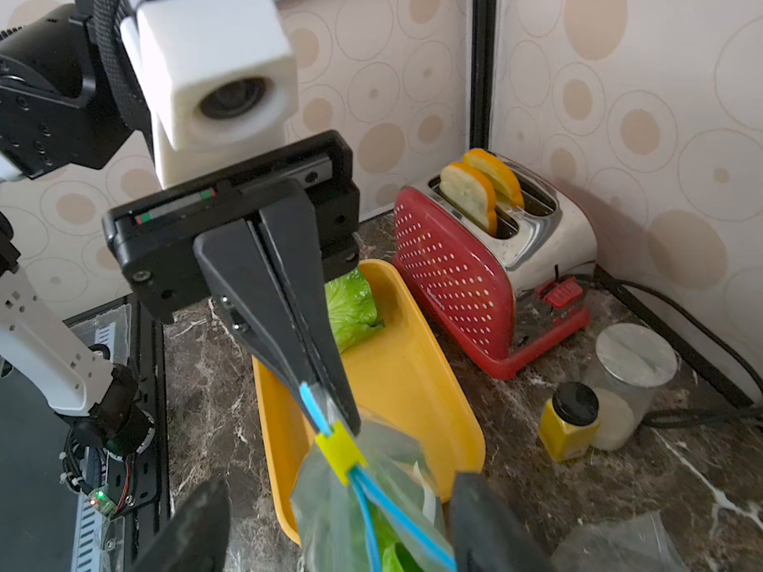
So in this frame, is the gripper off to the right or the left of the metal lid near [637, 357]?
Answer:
Left
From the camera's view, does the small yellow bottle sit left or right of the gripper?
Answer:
Right
